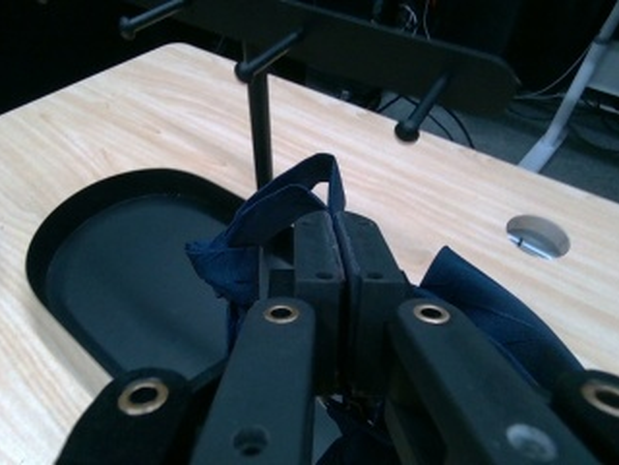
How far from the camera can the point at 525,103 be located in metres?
1.73

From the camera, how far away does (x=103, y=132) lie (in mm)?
451

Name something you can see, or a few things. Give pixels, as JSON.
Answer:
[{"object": "dark blue cloth", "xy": [275, 206]}]

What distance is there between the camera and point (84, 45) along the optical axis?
996mm

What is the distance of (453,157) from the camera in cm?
42.6

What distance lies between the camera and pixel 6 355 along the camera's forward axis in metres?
0.27

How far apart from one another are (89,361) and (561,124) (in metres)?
1.57

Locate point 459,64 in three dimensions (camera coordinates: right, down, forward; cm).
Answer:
(5.6, -6.2, 15.7)

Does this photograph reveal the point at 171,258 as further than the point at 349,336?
Yes

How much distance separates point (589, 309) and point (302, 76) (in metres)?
1.30

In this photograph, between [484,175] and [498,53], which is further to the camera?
[498,53]

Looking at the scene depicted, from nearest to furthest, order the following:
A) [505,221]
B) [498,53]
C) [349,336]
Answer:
1. [349,336]
2. [505,221]
3. [498,53]

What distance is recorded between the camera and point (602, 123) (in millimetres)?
1631

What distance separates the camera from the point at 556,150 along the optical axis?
147.3 cm

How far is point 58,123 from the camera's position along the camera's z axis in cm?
46.3

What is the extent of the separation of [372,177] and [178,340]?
0.23 metres

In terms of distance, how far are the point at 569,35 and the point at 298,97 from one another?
151.3 centimetres

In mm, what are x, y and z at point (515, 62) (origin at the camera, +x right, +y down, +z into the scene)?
(846, -696, 1744)
